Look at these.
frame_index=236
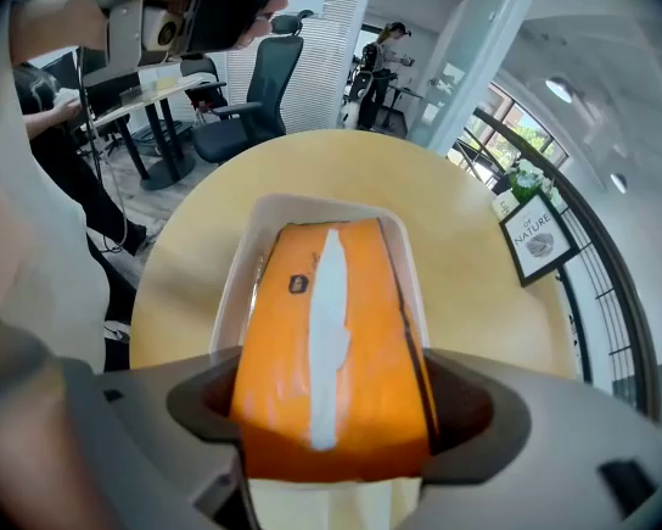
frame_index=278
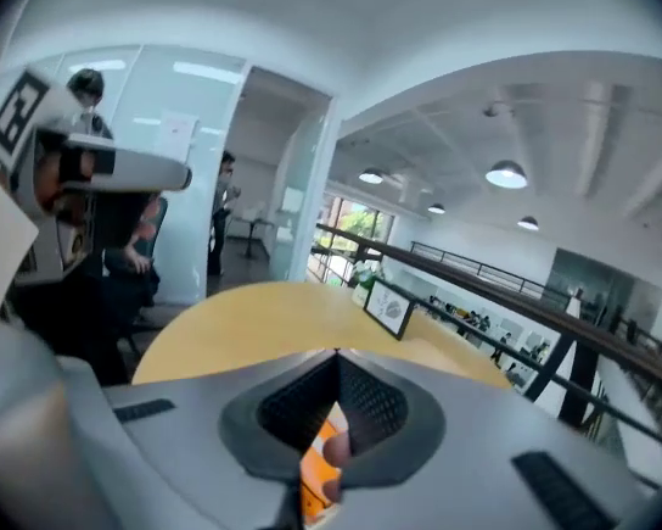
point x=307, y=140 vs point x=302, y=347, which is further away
point x=307, y=140
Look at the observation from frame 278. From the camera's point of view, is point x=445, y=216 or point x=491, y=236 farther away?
point x=445, y=216
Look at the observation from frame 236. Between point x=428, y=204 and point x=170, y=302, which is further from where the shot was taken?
point x=428, y=204
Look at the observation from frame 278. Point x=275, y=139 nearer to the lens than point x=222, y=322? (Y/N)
N
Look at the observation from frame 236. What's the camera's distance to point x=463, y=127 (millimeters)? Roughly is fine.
1029 millimeters
